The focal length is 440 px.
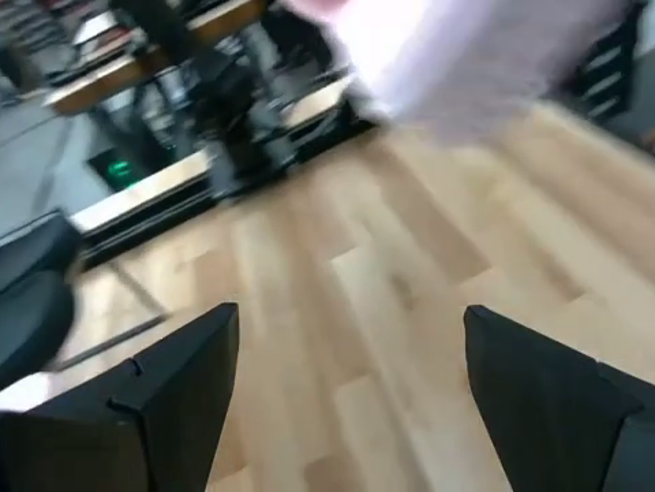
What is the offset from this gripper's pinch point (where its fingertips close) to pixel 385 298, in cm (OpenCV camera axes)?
(4.8, 3.1, 32.0)

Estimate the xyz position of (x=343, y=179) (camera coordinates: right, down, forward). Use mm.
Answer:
(20, -87, 585)

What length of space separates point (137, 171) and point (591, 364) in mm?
1872

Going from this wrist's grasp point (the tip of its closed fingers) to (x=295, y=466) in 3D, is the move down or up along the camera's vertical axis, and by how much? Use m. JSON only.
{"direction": "down", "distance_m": 0.156}

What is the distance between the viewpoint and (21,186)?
3359mm

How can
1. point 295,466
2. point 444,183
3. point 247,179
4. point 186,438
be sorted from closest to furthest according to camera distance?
point 186,438 < point 295,466 < point 444,183 < point 247,179

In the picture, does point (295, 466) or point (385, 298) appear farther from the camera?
point (385, 298)

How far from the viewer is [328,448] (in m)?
0.350

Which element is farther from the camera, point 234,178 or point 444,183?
point 234,178

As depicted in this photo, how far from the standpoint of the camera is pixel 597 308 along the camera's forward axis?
0.351 metres

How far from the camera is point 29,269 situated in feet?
1.118

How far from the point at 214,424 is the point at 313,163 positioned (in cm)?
57.1

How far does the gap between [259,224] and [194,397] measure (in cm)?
51.3

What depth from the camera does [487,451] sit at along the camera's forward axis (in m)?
0.310

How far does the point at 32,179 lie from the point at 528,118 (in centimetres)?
382.4

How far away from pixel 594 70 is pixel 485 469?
0.632m

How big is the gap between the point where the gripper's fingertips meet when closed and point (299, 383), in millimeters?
310

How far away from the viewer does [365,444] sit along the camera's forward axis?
13.46 inches

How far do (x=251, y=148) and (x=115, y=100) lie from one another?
143.0cm

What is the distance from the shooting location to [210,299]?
516 millimetres

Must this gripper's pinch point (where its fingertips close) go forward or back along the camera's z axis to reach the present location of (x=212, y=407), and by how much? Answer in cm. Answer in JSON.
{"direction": "back", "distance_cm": 2.4}

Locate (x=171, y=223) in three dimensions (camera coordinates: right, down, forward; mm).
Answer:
(-232, -33, 650)

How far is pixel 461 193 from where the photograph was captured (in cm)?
48.9

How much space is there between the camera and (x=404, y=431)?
339 mm

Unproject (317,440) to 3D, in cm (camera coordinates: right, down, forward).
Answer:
(-0.9, 15.8, 35.8)

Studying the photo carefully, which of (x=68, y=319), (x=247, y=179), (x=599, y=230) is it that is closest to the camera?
(x=68, y=319)
